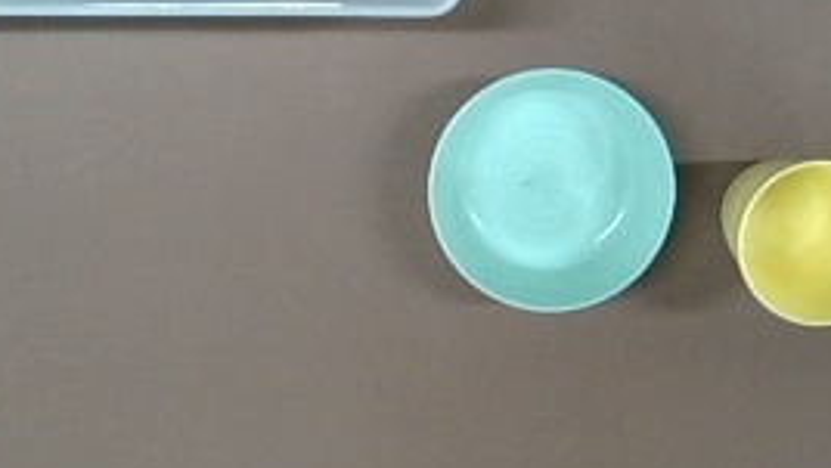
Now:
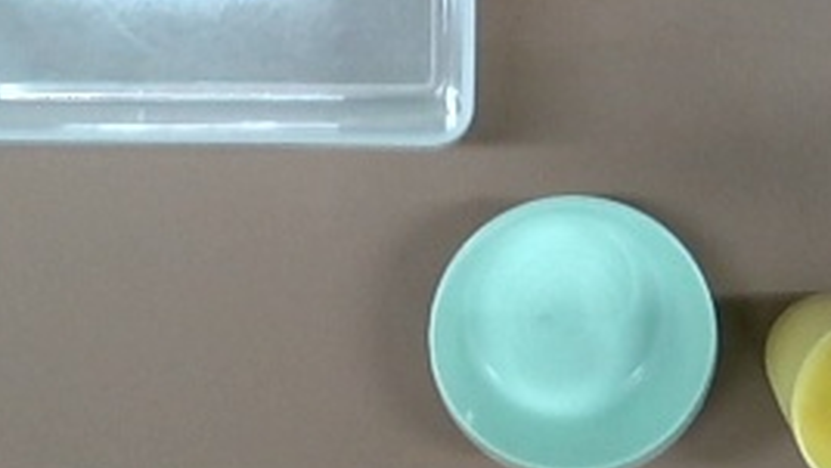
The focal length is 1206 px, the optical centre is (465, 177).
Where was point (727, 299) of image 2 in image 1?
[685, 163]
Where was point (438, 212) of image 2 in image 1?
[434, 86]
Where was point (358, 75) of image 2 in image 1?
out of view
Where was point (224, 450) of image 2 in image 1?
[252, 299]
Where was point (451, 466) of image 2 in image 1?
[448, 311]
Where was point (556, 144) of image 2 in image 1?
[537, 28]
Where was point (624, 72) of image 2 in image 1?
out of view
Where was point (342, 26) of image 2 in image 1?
out of view
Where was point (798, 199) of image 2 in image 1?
[747, 76]
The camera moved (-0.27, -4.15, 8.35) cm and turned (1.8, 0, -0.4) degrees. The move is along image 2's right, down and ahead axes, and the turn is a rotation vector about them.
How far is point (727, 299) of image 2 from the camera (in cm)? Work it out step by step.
Match in image 1: (685, 163)
Lens distortion: small
Corrected for the turn = (685, 163) rotated by (-1.8, 0, 0.4) degrees = (685, 202)
Parallax in y = 202 - 299 = -97 px
Pixels from centre = 202 - 177 = 25 px
Depth = (focal length * move down - pixels from centre * move ahead) / parallax = (1206 * (-4.15) - 25 * 8.35) / (-97) = (-5004.9 - 208.75) / (-97) = -5213.65 / (-97) = 53.7 cm
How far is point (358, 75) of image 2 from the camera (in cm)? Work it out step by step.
Match in image 1: out of view, so can't triangulate
Depth by eye ≈ 53.1 cm
